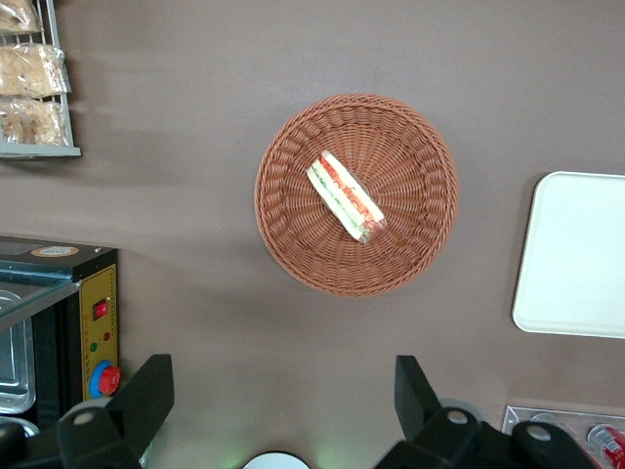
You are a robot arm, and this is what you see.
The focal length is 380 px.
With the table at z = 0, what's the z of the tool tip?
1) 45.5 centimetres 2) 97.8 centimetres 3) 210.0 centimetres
1
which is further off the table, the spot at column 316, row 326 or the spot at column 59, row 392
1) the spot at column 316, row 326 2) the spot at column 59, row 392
2
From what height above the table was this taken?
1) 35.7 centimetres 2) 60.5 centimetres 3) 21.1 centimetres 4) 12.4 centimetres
2
